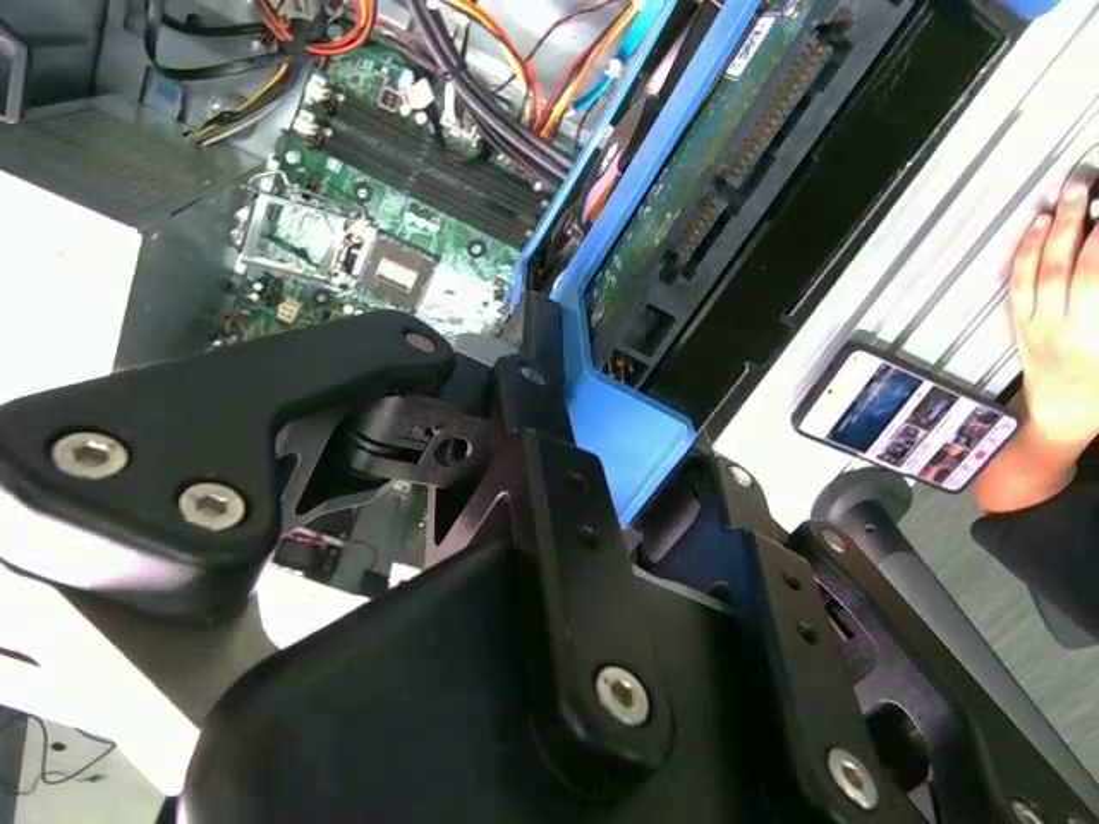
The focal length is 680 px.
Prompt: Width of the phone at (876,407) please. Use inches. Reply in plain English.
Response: From the image, the width of the phone at (876,407) is estimated at 3.1 in.

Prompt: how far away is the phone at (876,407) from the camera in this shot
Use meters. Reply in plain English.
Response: The phone at (876,407) is at a depth of 0.492 m.

